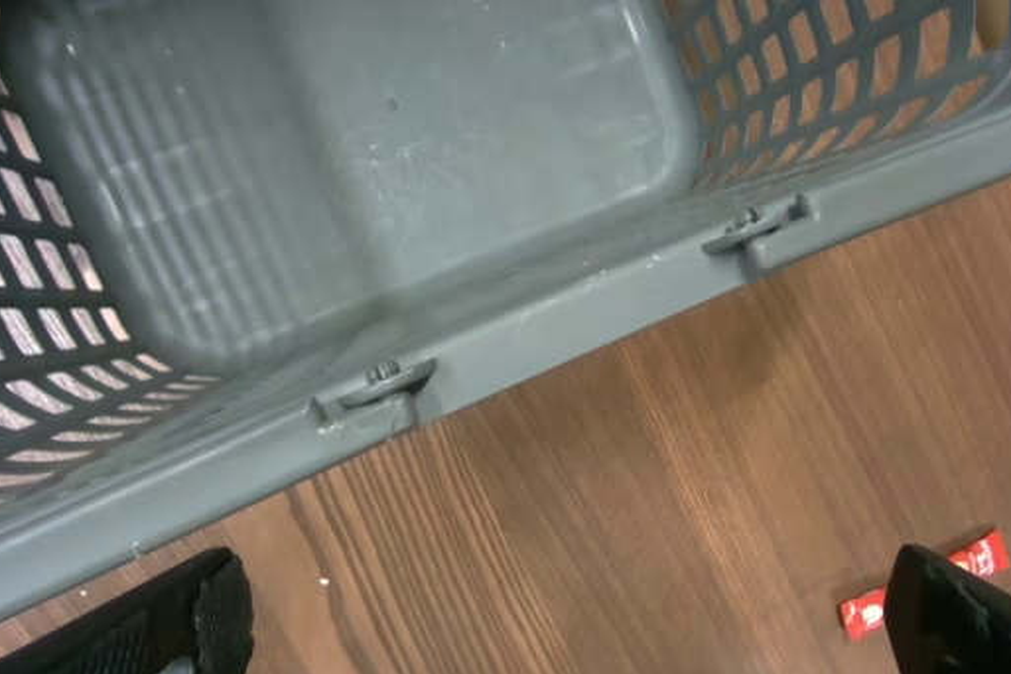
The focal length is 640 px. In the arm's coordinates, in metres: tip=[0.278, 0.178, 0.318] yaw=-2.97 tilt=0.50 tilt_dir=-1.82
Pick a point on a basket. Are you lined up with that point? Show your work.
Basket: at (332, 235)
Spot straight below the gripper: (457, 403)
Offset right in the picture ≈ -0.076 m
Offset up in the picture ≈ 0.104 m
Picture right, in the arm's axes = (cos(yaw), sin(yaw)) = (cos(-2.97), sin(-2.97)) = (-0.985, -0.171)
Picture up, in the arm's axes = (-sin(yaw), cos(yaw)) = (0.171, -0.985)
Move = offset right * picture right + offset up * picture up = -0.076 * (-0.985, -0.171) + 0.104 * (0.171, -0.985) = (0.093, -0.089) m
Target = tip + move = (0.278, 0.178) + (0.093, -0.089) = (0.371, 0.089) m
Distance to move = sqrt(0.093^2 + (-0.089)^2) = 0.129 m
Lined up (within 0.02 m)? 0.129 >= 0.02, so no
